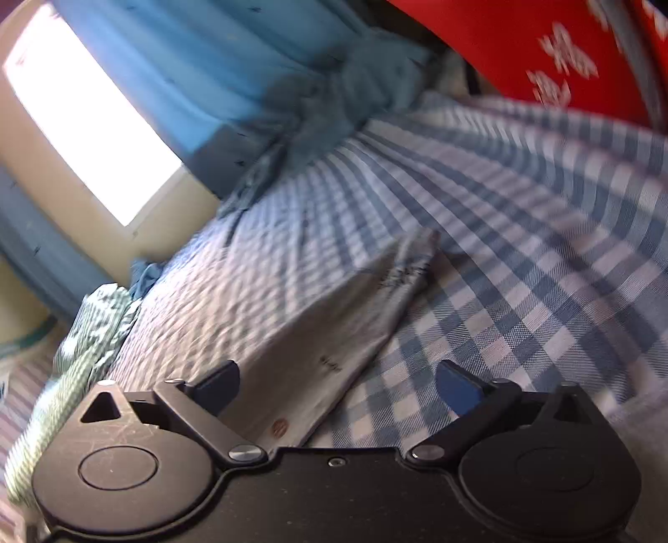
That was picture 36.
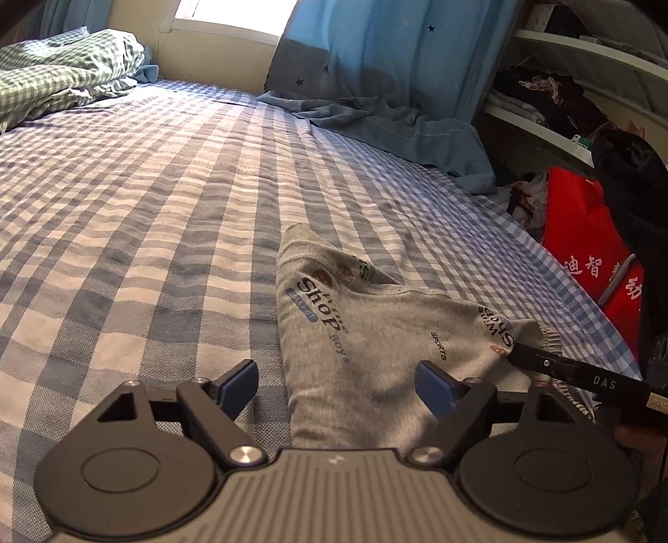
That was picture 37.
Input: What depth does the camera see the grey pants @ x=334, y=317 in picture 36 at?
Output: Roughly 250 mm
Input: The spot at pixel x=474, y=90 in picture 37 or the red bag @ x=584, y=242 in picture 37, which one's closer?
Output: The red bag @ x=584, y=242 in picture 37
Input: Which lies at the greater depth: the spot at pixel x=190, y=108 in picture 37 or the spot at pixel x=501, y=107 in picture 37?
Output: The spot at pixel x=501, y=107 in picture 37
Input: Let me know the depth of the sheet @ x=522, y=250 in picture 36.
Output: Roughly 187 mm
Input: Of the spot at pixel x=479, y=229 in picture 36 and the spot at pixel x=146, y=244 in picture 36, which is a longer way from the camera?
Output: The spot at pixel x=146, y=244 in picture 36
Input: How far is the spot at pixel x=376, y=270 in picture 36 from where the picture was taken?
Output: Roughly 256 mm
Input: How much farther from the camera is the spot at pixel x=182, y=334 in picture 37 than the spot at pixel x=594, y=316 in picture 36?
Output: 45 mm
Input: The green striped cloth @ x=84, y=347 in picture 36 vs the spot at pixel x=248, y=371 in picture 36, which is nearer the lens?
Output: The spot at pixel x=248, y=371 in picture 36
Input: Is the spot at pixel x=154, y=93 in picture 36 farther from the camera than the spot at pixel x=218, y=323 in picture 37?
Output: Yes
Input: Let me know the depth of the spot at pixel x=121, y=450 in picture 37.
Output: Roughly 50 mm
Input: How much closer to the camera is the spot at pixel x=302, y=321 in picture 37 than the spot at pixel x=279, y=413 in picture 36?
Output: 56 mm
